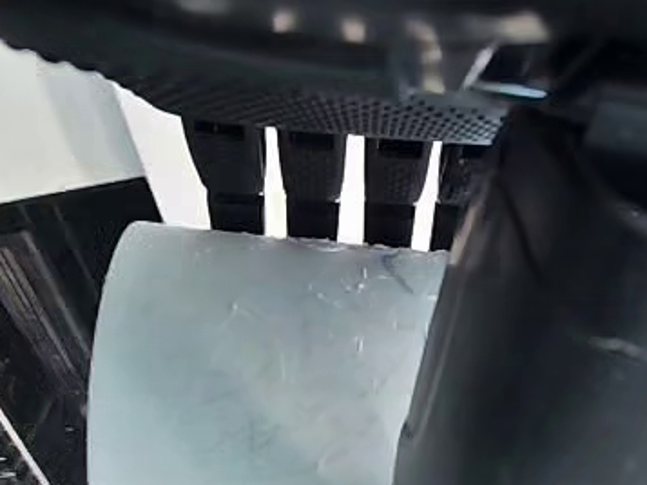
> Which has more distance from the camera: the surface at column 392, row 339 or the surface at column 468, row 469?
A: the surface at column 392, row 339
B: the surface at column 468, row 469
A
> Which has the larger distance to the camera, the surface at column 466, row 379 or the surface at column 330, row 339?
A: the surface at column 466, row 379
B: the surface at column 330, row 339
B
> What's the length of the vector from the surface at column 468, row 469 to the surface at column 258, row 437?
A: 32 mm
B: 48 mm
B
> Checking: how far is the surface at column 466, row 379 from the surface at column 392, row 339?
A: 44 mm
B: 27 mm
C: 115 mm
D: 71 mm
A
